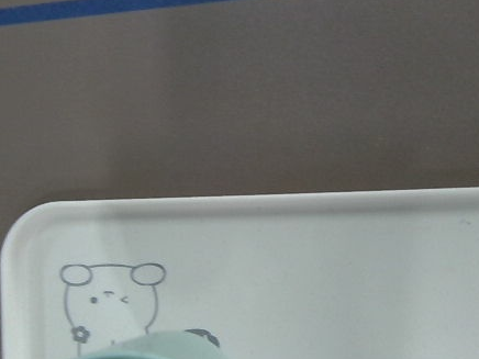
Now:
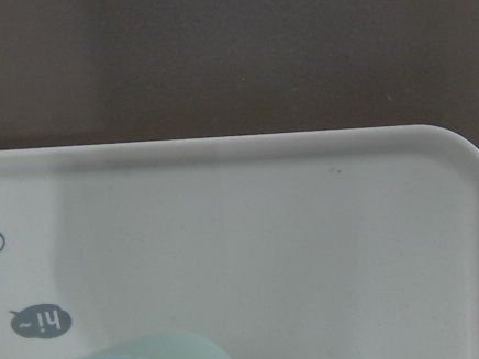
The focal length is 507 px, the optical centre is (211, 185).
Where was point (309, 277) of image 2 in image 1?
[437, 318]
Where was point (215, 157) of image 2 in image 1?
[353, 207]
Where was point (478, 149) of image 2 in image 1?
out of view
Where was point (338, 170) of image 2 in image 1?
[467, 222]
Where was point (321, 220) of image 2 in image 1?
[450, 266]
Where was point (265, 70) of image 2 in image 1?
[399, 131]
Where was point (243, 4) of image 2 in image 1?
[380, 73]
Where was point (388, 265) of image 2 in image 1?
out of view
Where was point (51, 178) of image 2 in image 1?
[206, 221]
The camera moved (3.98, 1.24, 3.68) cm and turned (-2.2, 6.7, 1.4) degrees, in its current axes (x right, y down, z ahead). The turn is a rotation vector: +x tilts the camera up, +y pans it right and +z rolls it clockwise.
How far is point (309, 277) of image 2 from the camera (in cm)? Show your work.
In image 1: (437, 318)
Lens distortion: small
Without the rotation = (437, 318) rotated by (2.2, -6.7, -1.4) degrees = (370, 288)
Disparity in x = 370 − 309 = 61 px
Pixels from centre = 370 − 211 = 159 px
Depth = (focal length × move right − pixels from centre × move ahead) / disparity = (507 × 3.98 − 159 × 3.68) / 61 = (2017.86 − 585.12) / 61 = 1432.74 / 61 = 23.5 cm
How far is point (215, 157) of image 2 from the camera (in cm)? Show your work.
In image 1: (353, 207)
Lens distortion: small
Without the rotation = (353, 207) rotated by (2.2, -6.7, -1.4) degrees = (291, 185)
Disparity in x = 291 − 215 = 76 px
Pixels from centre = 291 − 211 = 80 px
Depth = (focal length × move right − pixels from centre × move ahead) / disparity = (507 × 3.98 − 80 × 3.68) / 76 = (2017.86 − 294.4) / 76 = 1723.46 / 76 = 22.7 cm
